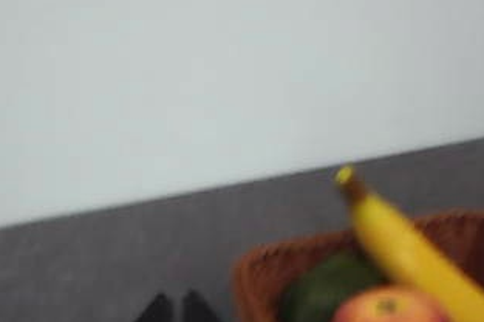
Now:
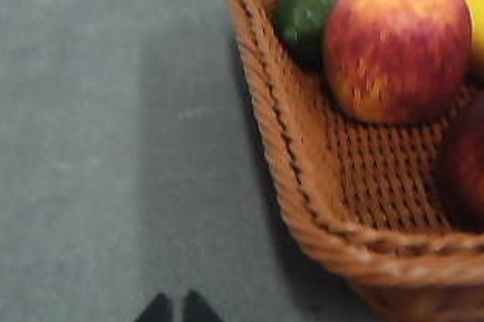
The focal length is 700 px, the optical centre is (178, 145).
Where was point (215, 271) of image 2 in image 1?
out of view
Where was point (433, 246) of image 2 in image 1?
out of view
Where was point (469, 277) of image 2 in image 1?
out of view
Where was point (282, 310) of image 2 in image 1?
out of view
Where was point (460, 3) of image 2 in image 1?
out of view
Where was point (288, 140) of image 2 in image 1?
out of view
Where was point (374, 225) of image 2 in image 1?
out of view
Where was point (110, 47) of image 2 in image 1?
out of view
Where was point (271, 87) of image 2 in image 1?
out of view
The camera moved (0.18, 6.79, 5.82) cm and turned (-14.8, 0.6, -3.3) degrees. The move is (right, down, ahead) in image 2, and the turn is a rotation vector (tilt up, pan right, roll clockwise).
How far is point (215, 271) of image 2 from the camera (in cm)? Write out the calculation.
Match in image 1: out of view, so can't triangulate
Depth ~ 29.5 cm
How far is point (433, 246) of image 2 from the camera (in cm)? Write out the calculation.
Match in image 1: out of view, so can't triangulate
Depth ~ 20.8 cm
